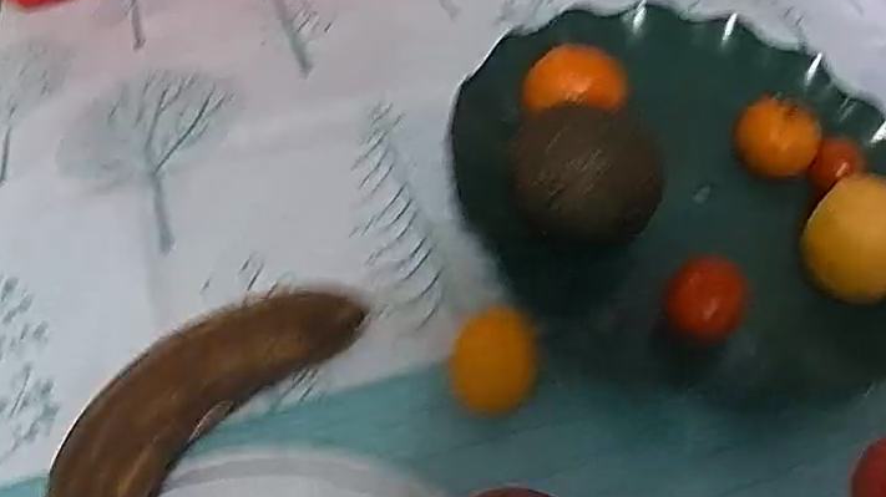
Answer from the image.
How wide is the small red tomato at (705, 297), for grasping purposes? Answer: 3.1 centimetres
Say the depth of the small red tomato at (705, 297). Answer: 28.4 centimetres
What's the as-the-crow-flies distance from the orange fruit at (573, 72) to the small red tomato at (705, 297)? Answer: 11.6 centimetres
